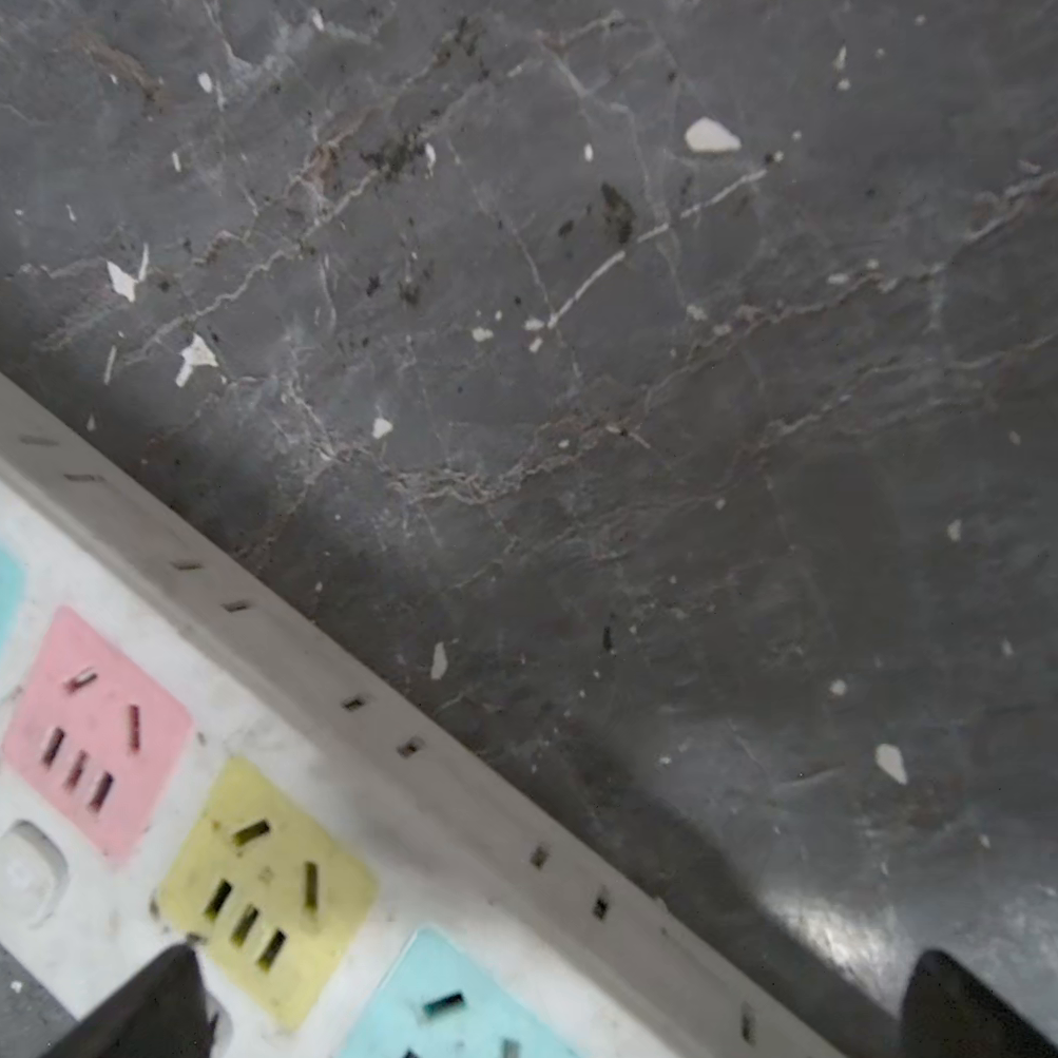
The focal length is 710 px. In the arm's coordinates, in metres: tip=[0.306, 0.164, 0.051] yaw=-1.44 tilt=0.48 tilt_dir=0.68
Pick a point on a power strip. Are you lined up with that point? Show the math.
Power strip: pixel (99, 726)
Spot straight below the gripper: (602, 903)
Offset right in the image ≈ -0.090 m
Offset up in the image ≈ 0.023 m
Image right, in the arm's axes = (cos(yaw), sin(yaw)) = (cos(-1.44), sin(-1.44)) = (0.130, -0.991)
Image up, in the arm's axes = (-sin(yaw), cos(yaw)) = (0.991, 0.130)
Move = offset right × image right + offset up × image up = -0.090 × (0.130, -0.991) + 0.023 × (0.991, 0.130) = (0.011, 0.092) m
Target = tip + move = (0.306, 0.164) + (0.011, 0.092) = (0.317, 0.256) m
Distance to move = √(0.011² + 0.092²) = 0.093 m
Lined up (within 0.02 m)? 0.093 ≥ 0.02, so no
